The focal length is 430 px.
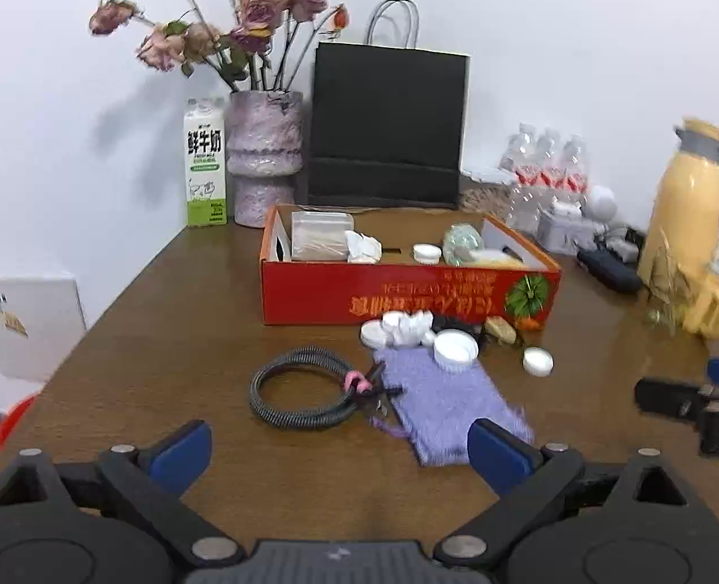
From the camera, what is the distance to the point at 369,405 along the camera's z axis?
1.038 feet

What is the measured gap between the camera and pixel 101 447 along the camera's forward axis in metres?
0.249

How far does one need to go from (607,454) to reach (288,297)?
1.039 ft

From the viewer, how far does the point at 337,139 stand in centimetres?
65.4

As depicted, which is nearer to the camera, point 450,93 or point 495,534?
point 495,534

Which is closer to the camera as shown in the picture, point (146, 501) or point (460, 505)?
point (146, 501)

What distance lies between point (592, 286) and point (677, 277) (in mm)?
142

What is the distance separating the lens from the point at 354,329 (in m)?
0.418

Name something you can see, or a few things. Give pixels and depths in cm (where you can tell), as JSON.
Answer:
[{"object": "black paper bag", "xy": [388, 126], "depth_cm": 64.8}, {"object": "coiled black cable", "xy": [302, 388]}, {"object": "milk carton", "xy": [205, 163], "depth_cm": 66.8}, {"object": "red cardboard box", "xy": [322, 291], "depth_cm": 40.4}, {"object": "purple cloth", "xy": [447, 402], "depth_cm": 31.7}]

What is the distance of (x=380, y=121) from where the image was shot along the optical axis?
0.645 m

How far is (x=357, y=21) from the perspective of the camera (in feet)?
2.159

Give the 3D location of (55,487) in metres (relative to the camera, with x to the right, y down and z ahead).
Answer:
(-0.061, 0.038, 0.062)

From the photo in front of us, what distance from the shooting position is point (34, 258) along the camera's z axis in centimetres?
81.1

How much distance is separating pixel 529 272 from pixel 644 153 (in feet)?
2.113

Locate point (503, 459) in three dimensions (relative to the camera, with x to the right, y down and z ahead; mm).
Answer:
(41, 47, 109)

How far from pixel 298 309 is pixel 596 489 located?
0.351 m

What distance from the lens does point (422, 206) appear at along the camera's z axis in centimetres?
70.4

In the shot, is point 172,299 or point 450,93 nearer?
point 172,299
